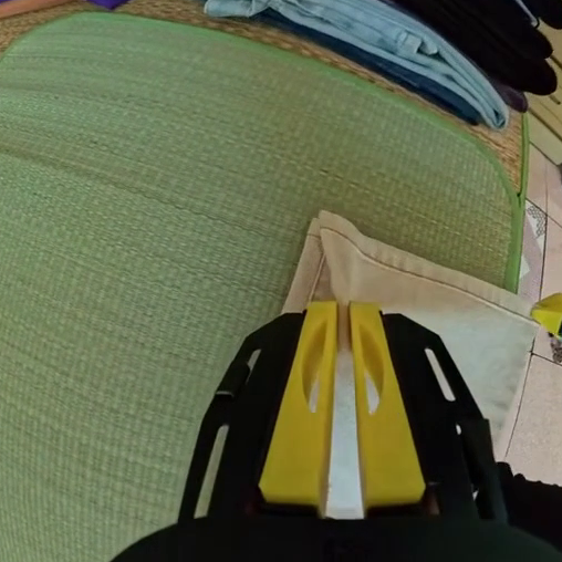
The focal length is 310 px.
Give me the range from the camera to the point at (444, 121). Spell it out.
Thirty-three centimetres

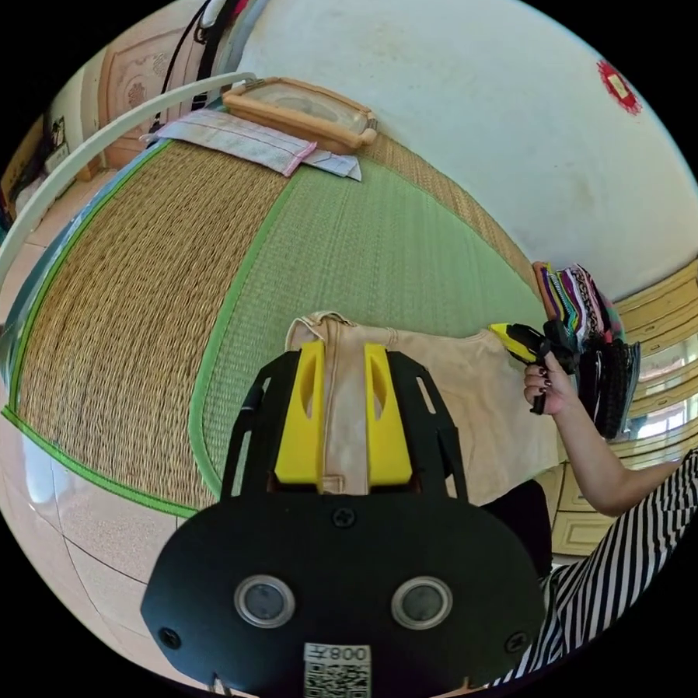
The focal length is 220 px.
Give me the range from the camera to the point at (180, 186). Spell it out.
Twenty-three centimetres

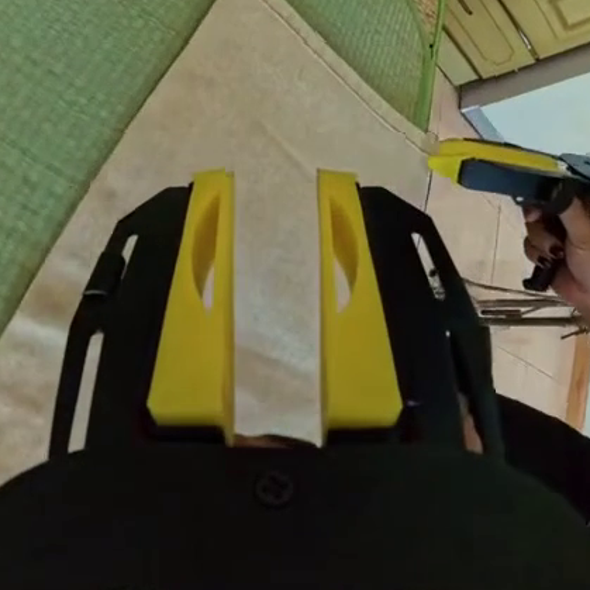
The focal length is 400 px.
Give me the range from the camera to the point at (307, 7). Spell it out.
Twenty-nine centimetres

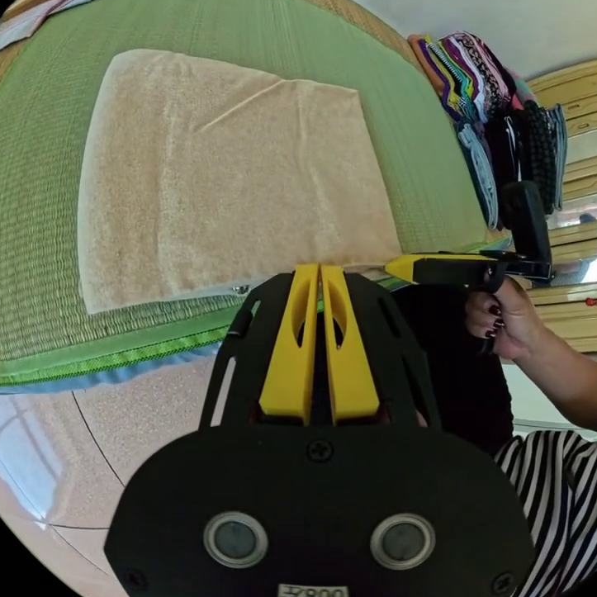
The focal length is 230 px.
Give me the range from the camera to the point at (497, 220). Spell it out.
Sixty-seven centimetres

